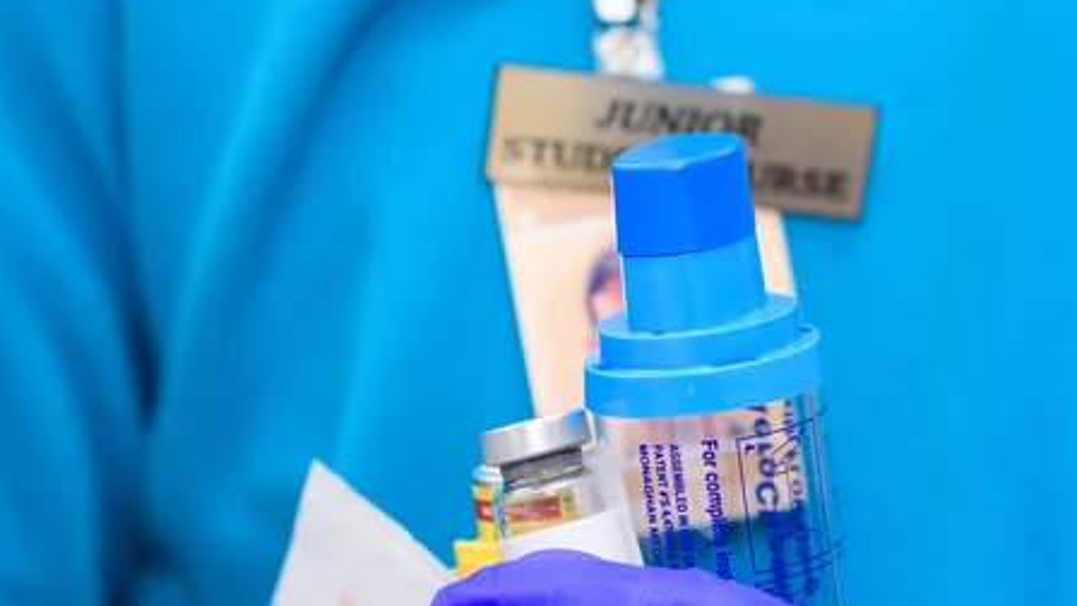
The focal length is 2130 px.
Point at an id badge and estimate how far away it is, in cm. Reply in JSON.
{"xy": [628, 114], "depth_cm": 44.0}
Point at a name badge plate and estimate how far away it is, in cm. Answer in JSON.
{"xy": [631, 114], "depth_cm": 44.0}
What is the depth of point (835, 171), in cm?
45.1
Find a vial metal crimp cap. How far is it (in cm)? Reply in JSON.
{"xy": [534, 438], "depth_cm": 36.2}
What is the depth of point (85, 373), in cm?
45.3
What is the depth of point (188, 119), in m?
0.44
